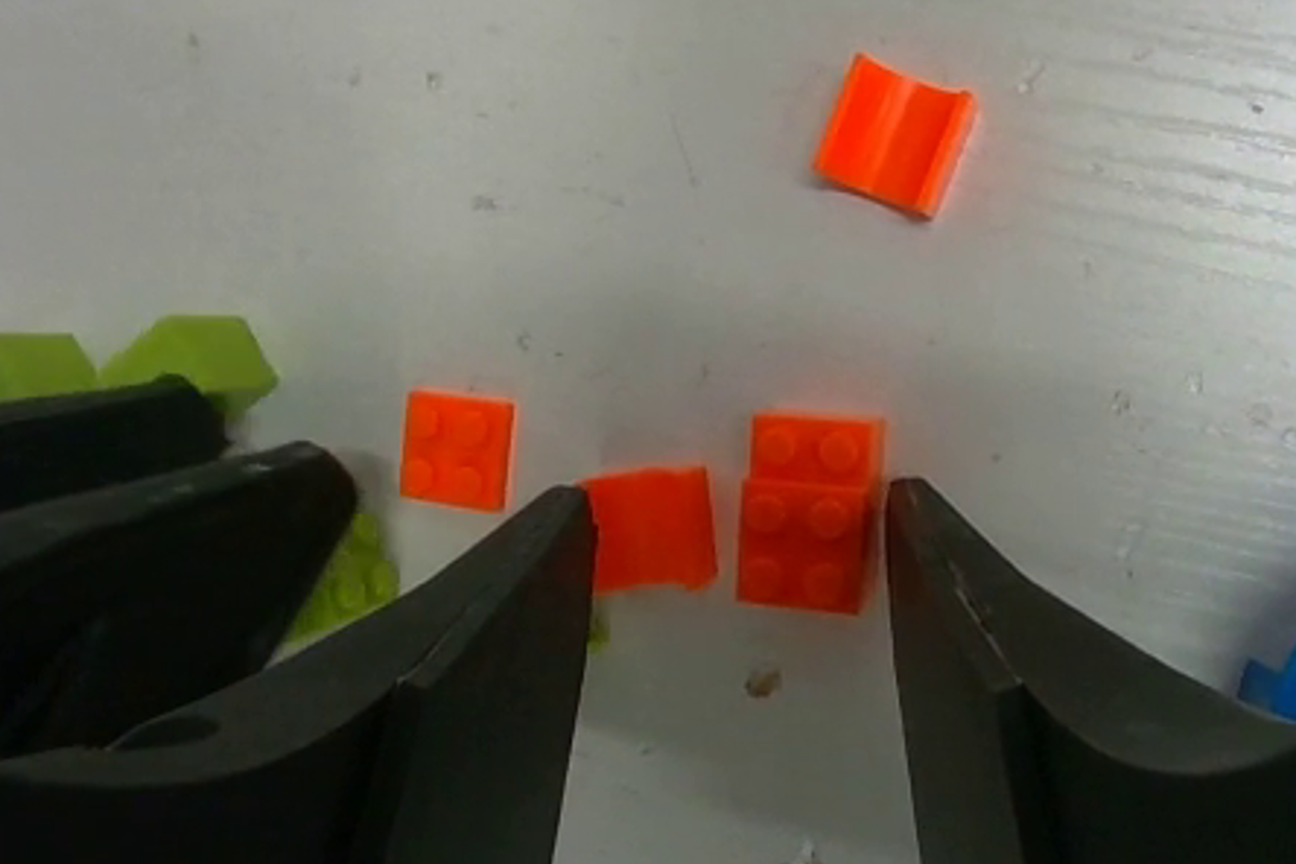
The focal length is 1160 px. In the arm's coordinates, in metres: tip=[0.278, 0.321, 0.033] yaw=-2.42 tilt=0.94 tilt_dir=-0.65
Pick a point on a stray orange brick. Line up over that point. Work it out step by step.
Stray orange brick: pixel (894, 144)
Going straight down, the gripper lands at: (750, 504)
Gap right in the image ≈ 0.021 m
Gap up in the image ≈ 0.047 m
Image right, in the arm's axes = (cos(yaw), sin(yaw)) = (cos(-2.42), sin(-2.42)) = (-0.751, -0.661)
Image up, in the arm's axes = (-sin(yaw), cos(yaw)) = (0.661, -0.751)
Move = gap right × image right + gap up × image up = 0.021 × (-0.751, -0.661) + 0.047 × (0.661, -0.751) = (0.015, -0.049) m
New position = tip + move = (0.278, 0.321) + (0.015, -0.049) = (0.293, 0.272) m
Distance to move = √(0.015² + (-0.049)²) = 0.051 m
Lined up before moving (within 0.02 m)? 0.051 ≥ 0.02, so no
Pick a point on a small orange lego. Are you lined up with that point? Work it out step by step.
Small orange lego: pixel (652, 512)
Going straight down, the gripper lands at: (750, 504)
Gap right in the image ≈ -0.014 m
Gap up in the image ≈ -0.001 m
Image right, in the arm's axes = (cos(yaw), sin(yaw)) = (cos(-2.42), sin(-2.42)) = (-0.751, -0.661)
Image up, in the arm's axes = (-sin(yaw), cos(yaw)) = (0.661, -0.751)
Move = gap right × image right + gap up × image up = -0.014 × (-0.751, -0.661) + (-0.001) × (0.661, -0.751) = (0.010, 0.010) m
New position = tip + move = (0.278, 0.321) + (0.010, 0.010) = (0.288, 0.331) m
Distance to move = √(0.010² + 0.010²) = 0.014 m
Lined up (within 0.02 m)? 0.014 < 0.02, so yes
